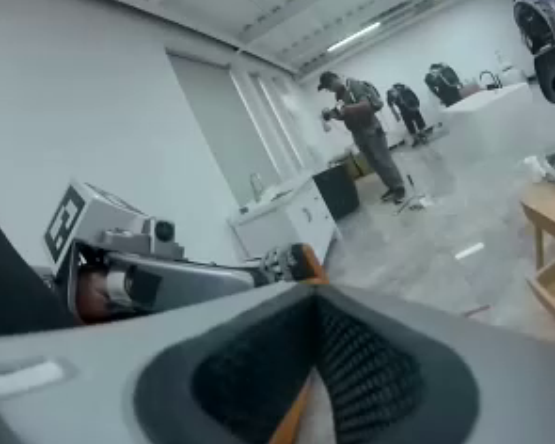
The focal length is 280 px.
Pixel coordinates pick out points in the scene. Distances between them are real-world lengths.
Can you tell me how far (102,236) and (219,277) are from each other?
0.098 metres

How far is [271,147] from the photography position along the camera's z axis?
154.57 inches

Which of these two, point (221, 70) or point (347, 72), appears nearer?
point (221, 70)

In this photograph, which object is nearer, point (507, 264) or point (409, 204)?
point (507, 264)

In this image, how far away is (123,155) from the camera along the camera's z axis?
162.9 cm

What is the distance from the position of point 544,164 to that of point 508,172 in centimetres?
156.0

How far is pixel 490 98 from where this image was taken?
2469 mm

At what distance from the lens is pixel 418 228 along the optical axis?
2258 mm

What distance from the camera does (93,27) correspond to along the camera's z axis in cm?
153.3

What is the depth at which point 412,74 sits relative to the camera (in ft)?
13.483

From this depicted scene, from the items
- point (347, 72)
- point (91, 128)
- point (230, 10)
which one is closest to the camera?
point (91, 128)

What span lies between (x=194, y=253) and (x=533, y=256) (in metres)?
2.004

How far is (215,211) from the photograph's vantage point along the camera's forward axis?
2.259m

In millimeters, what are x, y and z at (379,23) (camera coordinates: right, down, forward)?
(1713, -3353, 3861)

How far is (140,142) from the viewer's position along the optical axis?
69.80 inches

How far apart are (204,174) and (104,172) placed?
34.10 inches

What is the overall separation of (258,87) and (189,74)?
63.08 inches

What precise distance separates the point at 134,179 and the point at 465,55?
5.227 m

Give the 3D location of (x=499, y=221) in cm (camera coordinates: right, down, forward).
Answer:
(148.8, 7.2, 162.1)

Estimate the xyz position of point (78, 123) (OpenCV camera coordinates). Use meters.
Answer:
(-1.135, -0.484, 1.390)

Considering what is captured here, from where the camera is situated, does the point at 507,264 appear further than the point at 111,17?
No

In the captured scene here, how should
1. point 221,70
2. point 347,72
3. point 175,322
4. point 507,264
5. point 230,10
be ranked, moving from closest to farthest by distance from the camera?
point 175,322
point 507,264
point 230,10
point 221,70
point 347,72

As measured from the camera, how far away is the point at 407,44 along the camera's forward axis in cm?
393.5
